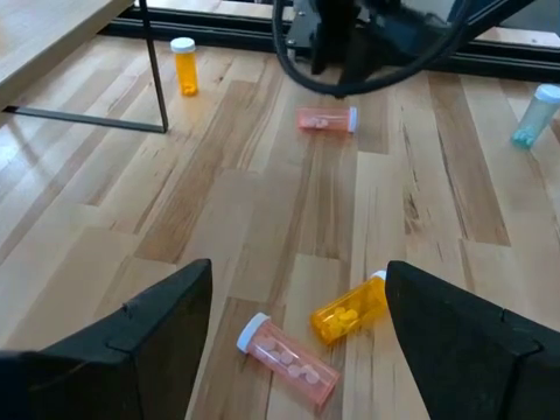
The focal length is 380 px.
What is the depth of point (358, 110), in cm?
45.1
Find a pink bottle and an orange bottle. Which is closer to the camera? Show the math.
Pink bottle: at (287, 354), depth ≈ 23.7 cm
Orange bottle: at (350, 309), depth ≈ 26.3 cm
Depths: 23.7 < 26.3
Closer to the camera: pink bottle
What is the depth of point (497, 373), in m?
0.063
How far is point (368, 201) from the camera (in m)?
0.349
